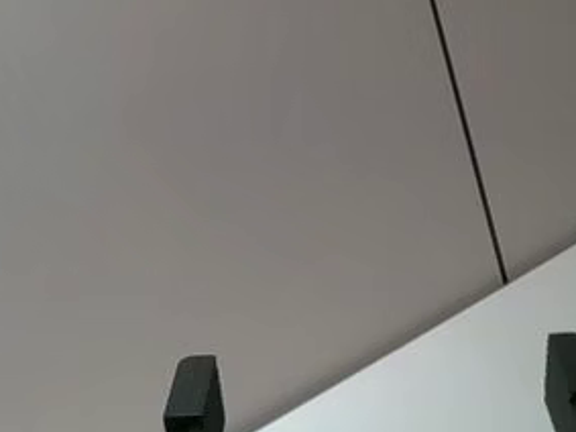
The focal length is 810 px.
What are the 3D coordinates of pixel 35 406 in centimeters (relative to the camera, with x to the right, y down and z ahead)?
(-14.3, 10.7, 48.8)

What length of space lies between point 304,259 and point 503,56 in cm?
20.2

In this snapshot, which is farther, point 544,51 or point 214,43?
point 544,51

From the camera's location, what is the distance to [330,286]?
0.548m

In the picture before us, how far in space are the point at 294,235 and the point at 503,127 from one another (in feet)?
0.578

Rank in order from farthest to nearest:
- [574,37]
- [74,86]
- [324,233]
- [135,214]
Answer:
[574,37], [324,233], [135,214], [74,86]

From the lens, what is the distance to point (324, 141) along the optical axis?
1.704 feet

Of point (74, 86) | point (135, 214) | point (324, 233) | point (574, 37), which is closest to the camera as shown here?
point (74, 86)

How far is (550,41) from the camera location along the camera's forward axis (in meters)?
0.570

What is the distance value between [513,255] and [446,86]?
14.8 cm

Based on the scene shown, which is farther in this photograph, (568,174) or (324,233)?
(568,174)

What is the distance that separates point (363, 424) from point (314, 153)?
172 mm

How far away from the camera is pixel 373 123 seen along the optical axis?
0.529 metres

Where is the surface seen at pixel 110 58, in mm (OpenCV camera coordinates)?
(-100, -89, 453)

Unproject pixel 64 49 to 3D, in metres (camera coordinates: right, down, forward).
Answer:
(-0.123, -0.091, 0.442)

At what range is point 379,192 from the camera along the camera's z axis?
1.790 feet

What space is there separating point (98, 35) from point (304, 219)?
17.5 cm

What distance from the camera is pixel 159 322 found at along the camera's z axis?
507mm

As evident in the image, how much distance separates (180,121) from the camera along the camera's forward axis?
0.478 m

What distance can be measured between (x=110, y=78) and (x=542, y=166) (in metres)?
0.328

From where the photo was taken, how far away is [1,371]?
1.558 feet

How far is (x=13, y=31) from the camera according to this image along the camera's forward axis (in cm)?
42.9

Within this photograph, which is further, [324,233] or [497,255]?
[497,255]
